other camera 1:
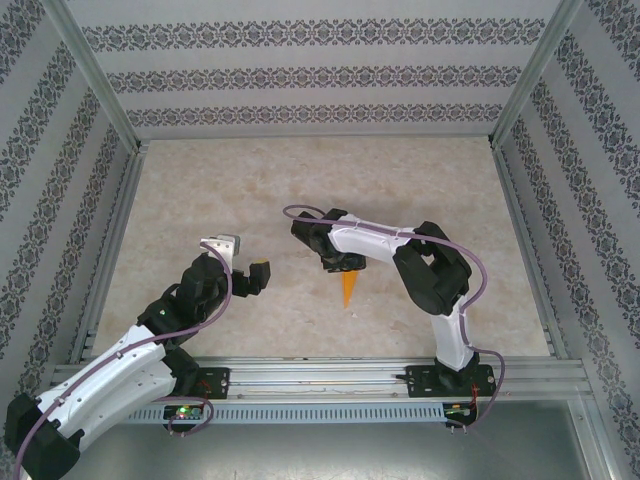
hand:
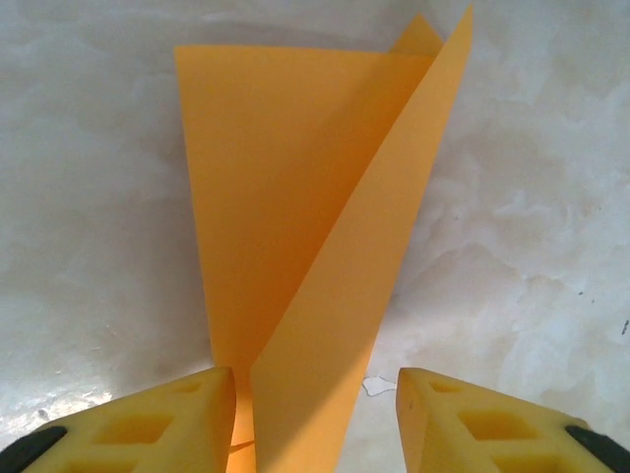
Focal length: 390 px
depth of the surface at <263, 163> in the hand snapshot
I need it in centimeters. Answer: about 9.6 centimetres
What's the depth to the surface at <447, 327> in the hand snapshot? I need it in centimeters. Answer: about 12.9 centimetres
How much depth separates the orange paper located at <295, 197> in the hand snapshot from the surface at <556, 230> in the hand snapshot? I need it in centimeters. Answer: about 3.7 centimetres
